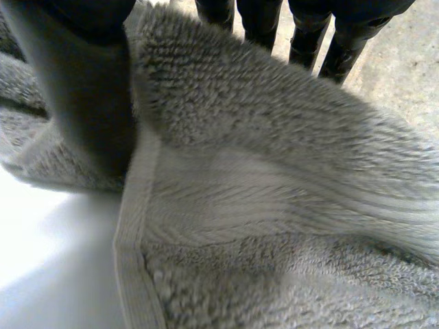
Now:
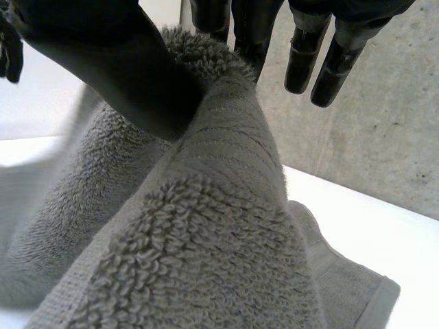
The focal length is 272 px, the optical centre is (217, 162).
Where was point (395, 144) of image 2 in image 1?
[433, 85]
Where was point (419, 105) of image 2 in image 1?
out of view
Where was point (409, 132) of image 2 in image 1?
out of view
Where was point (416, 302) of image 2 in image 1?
out of view
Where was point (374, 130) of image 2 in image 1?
[414, 68]
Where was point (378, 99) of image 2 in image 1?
[429, 31]
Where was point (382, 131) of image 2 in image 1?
[422, 70]
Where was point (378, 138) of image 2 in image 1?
[416, 76]
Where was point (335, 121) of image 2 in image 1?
[371, 54]
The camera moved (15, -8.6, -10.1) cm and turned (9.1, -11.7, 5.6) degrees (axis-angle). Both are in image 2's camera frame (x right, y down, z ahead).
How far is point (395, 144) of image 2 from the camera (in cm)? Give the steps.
Same point in image 1: (433, 85)
Lens distortion: small
Without the rotation = (433, 85) rotated by (-9.1, 11.7, -5.6) degrees = (521, 92)
Disparity in x = 521 - 395 = 126 px
Pixels from centre = 521 - 217 = 304 px
Depth = (focal length × move right - pixels from centre × move ahead) / disparity = (272 × 15 - 304 × (-10.1)) / 126 = (4080 - (-3070.4)) / 126 = 7150.4 / 126 = 56.7 cm
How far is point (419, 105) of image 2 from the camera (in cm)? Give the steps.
Same point in image 1: out of view, so can't triangulate
Depth ≈ 52.7 cm
